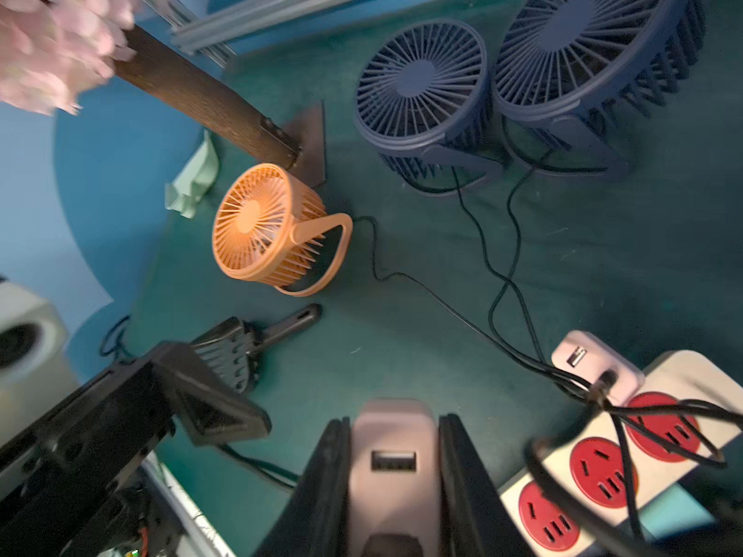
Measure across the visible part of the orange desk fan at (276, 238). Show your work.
True size: about 12.1 cm
Edge pixels: (248, 280), (311, 189)
Size in pixels = sqrt((311 - 248)^2 + (280 - 189)^2) = 111 px
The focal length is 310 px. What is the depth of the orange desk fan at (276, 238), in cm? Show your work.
Distance = focal length * true size / size in pixels = 310 * 12.1 / 111 = 33.8 cm
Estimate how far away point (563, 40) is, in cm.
23.1
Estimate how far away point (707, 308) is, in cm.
22.2
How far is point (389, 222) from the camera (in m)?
0.377
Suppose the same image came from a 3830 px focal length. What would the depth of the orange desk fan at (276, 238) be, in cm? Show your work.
Distance = focal length * true size / size in pixels = 3830 * 12.1 / 111 = 417.5 cm
